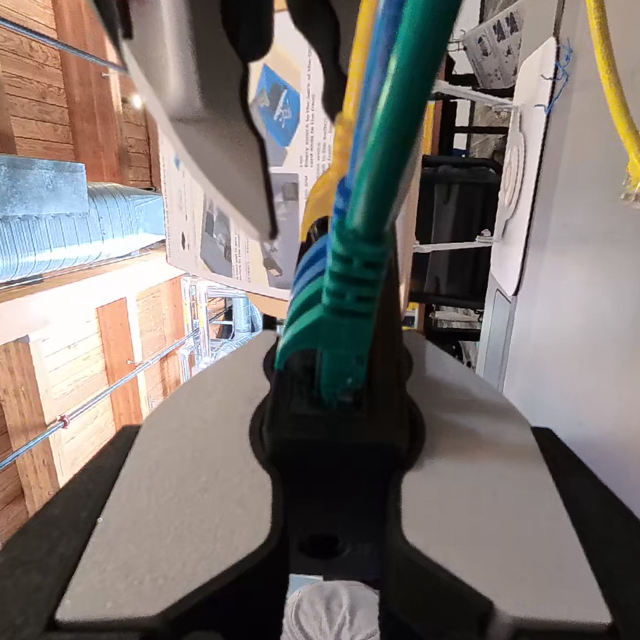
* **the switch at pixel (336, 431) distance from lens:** 7.9 centimeters
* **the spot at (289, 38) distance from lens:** 52.0 centimeters
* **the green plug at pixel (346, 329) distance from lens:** 7.6 centimeters
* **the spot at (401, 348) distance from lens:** 9.3 centimeters
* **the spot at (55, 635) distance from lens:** 5.7 centimeters
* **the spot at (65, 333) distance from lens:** 412.3 centimeters
